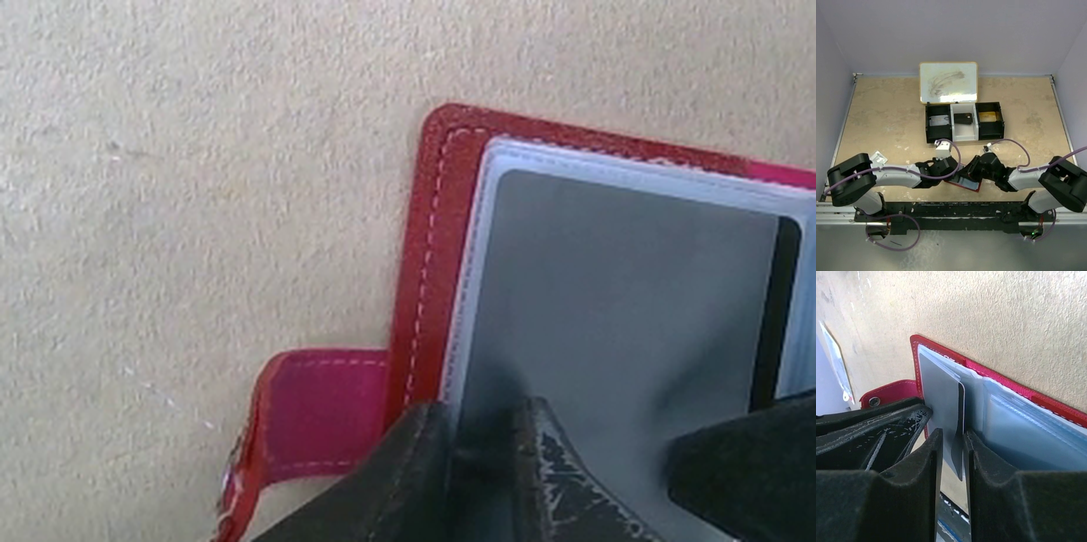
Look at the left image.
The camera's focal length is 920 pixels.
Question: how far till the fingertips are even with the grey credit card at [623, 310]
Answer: 19 millimetres

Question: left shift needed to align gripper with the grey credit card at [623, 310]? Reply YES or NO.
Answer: NO

